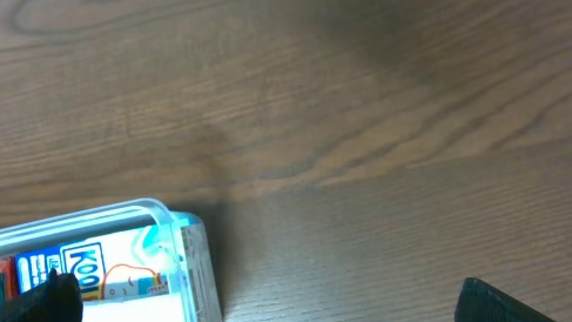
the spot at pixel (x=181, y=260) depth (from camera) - 292 mm
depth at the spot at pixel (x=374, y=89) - 338 mm
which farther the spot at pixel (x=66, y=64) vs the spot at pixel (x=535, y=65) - the spot at pixel (x=66, y=64)
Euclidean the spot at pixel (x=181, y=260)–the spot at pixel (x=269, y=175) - 105 mm
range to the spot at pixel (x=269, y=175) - 343 mm
